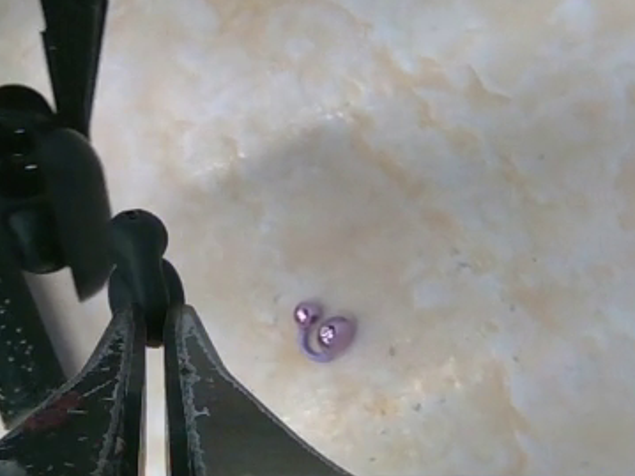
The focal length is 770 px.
Query: Can you estimate how far the surface at (409, 177) is from the surface at (105, 473)?
A. 323 millimetres
B. 521 millimetres
C. 841 millimetres
Result: A
Query: Compute the depth of the surface at (409, 177) in camera coordinates.
A. 87 millimetres
B. 383 millimetres
C. 183 millimetres
D. 42 millimetres
Result: B
Query: What's the distance to the surface at (504, 124) from the camera position?
A. 734 millimetres
B. 378 millimetres
C. 2763 millimetres
D. 1424 millimetres
Result: B
Query: How far away from the viewer does the surface at (559, 172) sit?
A. 366 millimetres
B. 175 millimetres
Result: A
